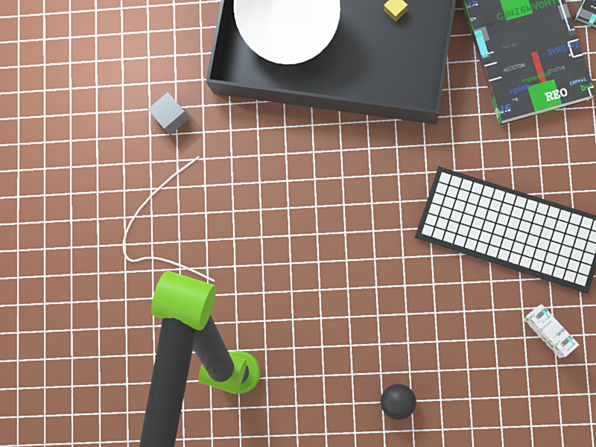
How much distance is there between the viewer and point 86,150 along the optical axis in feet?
6.055

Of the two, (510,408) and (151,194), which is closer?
(510,408)

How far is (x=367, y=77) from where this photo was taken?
1813 millimetres

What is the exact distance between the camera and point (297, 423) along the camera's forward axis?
173.4 centimetres

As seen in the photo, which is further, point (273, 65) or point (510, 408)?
point (273, 65)

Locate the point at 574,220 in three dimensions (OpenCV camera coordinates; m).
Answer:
(0.463, -0.004, 1.726)

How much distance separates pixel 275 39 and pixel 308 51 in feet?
0.232

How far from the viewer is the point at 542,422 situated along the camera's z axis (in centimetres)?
169.6

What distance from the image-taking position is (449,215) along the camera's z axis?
5.742 feet

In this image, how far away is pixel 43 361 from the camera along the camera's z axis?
5.882 feet

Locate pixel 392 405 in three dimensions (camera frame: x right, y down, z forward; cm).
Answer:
(15.4, 29.5, 166.8)

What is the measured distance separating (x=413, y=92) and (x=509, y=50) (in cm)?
17.9

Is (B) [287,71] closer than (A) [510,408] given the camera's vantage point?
No

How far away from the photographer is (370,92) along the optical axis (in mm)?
1809

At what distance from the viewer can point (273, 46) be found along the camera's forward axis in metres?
1.804

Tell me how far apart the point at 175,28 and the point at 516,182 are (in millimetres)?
668

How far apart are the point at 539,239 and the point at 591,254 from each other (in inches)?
3.53
